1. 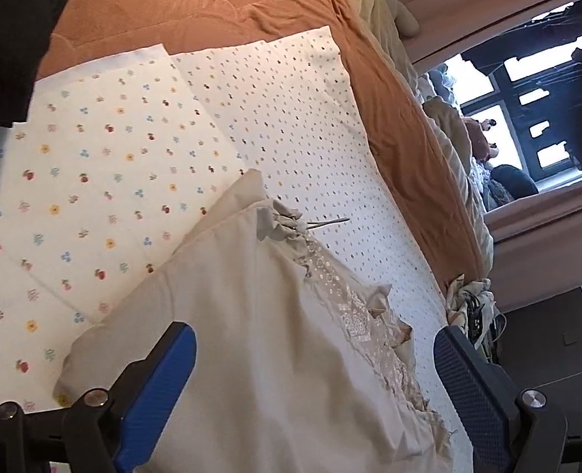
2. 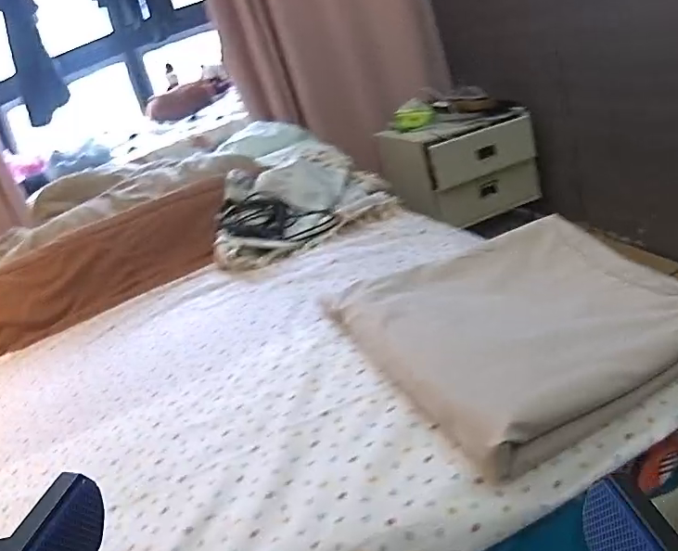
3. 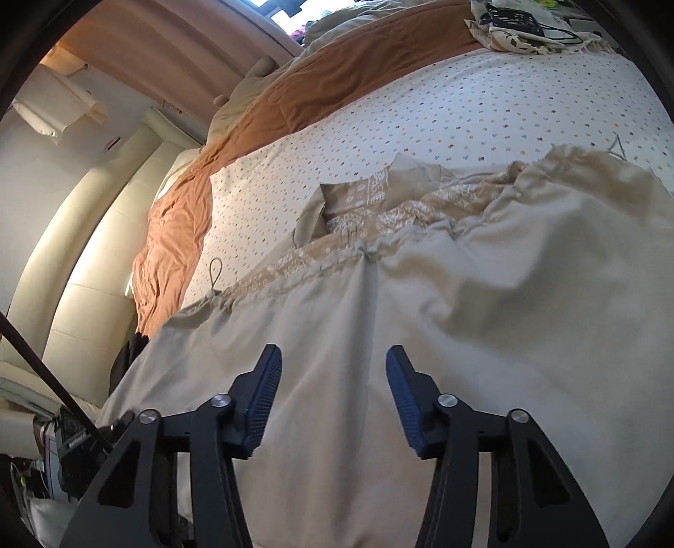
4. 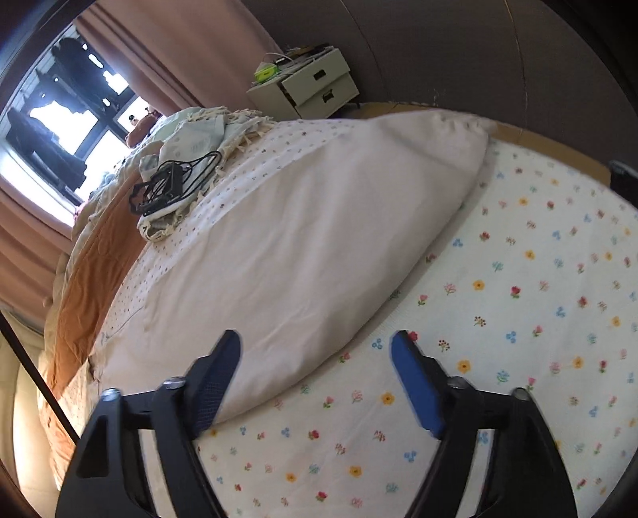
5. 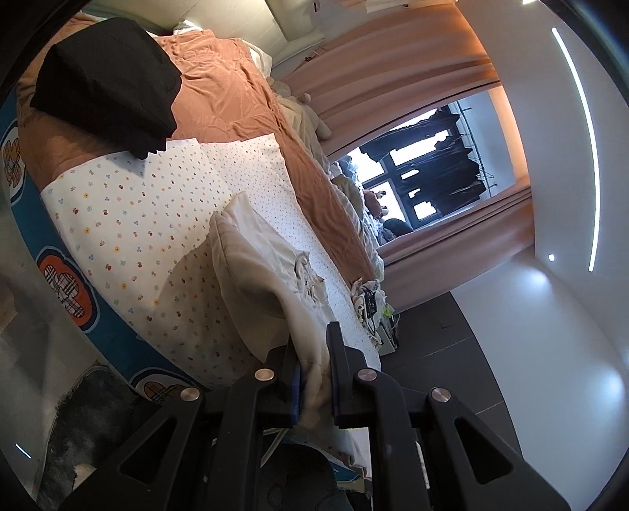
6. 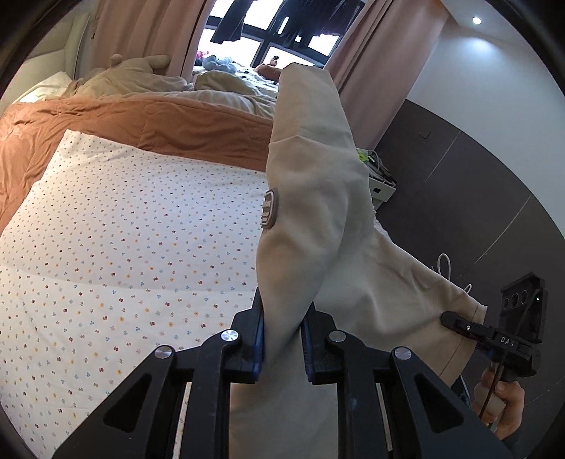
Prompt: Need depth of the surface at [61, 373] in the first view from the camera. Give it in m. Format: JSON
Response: {"answer_m": 0.153}

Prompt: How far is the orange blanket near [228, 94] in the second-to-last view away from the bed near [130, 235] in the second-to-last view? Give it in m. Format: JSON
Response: {"answer_m": 0.691}

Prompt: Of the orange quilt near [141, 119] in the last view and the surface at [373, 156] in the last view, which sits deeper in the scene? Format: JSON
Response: {"answer": "surface at [373, 156] in the last view"}

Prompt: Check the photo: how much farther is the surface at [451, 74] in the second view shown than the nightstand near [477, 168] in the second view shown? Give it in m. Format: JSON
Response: {"answer_m": 0.331}

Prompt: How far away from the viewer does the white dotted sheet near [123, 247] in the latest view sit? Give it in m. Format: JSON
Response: {"answer_m": 0.325}

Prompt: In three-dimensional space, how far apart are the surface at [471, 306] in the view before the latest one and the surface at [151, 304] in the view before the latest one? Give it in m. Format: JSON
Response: {"answer_m": 2.421}

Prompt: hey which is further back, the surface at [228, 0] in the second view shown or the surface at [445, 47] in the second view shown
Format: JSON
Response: {"answer": "surface at [445, 47] in the second view shown"}

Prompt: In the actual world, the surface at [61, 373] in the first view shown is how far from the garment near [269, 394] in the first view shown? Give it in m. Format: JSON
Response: {"answer_m": 0.164}

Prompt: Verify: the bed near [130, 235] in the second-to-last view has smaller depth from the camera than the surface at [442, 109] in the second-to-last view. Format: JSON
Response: {"answer": true}

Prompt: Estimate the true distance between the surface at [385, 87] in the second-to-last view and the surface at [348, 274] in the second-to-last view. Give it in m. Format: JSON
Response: {"answer_m": 1.448}

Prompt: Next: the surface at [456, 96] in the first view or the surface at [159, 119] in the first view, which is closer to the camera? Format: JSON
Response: {"answer": "surface at [159, 119] in the first view"}

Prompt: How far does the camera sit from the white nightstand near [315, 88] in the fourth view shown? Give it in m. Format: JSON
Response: {"answer_m": 0.935}

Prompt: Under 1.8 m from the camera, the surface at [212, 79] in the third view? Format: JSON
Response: {"answer": true}

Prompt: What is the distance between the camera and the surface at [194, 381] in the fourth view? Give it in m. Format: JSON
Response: {"answer_m": 0.072}

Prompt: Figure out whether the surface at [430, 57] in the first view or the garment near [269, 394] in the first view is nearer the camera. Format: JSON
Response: {"answer": "garment near [269, 394] in the first view"}

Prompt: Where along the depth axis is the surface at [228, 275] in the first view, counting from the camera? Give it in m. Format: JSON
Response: {"answer_m": 0.269}

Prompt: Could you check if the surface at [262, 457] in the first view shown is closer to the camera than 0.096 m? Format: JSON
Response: {"answer": false}

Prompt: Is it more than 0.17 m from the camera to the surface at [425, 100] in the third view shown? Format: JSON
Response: {"answer": true}

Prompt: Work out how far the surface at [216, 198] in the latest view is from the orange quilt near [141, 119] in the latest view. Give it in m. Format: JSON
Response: {"answer_m": 0.407}

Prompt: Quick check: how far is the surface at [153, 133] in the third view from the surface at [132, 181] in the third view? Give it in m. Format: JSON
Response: {"answer_m": 0.438}

